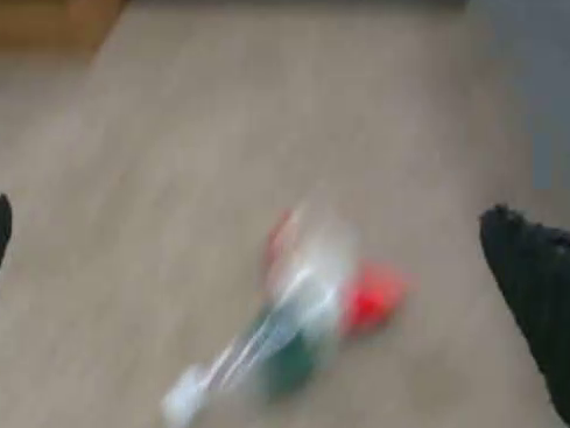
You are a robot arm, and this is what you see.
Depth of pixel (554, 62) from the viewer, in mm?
863 mm

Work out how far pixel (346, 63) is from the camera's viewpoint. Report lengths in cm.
114.4 cm

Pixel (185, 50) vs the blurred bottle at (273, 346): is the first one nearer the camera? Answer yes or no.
no

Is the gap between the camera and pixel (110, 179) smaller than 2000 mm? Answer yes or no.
yes

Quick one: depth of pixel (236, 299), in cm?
66.1 cm

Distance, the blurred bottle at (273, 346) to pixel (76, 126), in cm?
56.3 cm

